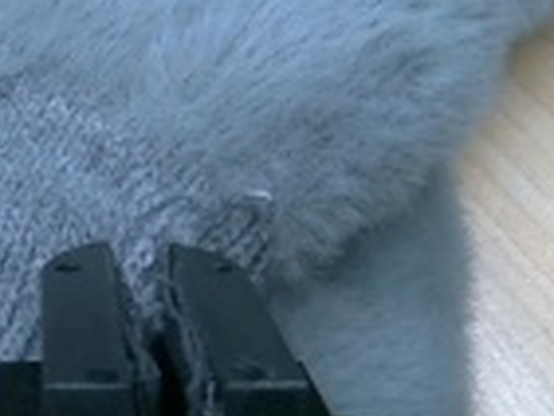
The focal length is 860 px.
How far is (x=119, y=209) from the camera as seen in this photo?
0.135m

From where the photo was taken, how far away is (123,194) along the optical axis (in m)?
0.138

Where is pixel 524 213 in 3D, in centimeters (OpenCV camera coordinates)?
(4.7, 0.2, 18.7)

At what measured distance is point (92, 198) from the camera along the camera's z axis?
5.41 inches

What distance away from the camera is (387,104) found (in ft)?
0.546

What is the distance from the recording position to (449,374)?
0.538 ft

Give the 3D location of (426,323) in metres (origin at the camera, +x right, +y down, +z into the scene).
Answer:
(0.026, 0.022, 0.169)

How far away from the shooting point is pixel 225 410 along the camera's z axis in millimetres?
74

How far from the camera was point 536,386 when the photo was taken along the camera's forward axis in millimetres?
169

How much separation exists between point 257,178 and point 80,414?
0.078 metres

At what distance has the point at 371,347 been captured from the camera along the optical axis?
16.1 centimetres

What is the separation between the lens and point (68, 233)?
0.132 metres

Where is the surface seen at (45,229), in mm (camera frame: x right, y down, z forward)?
(-37, 3, 132)
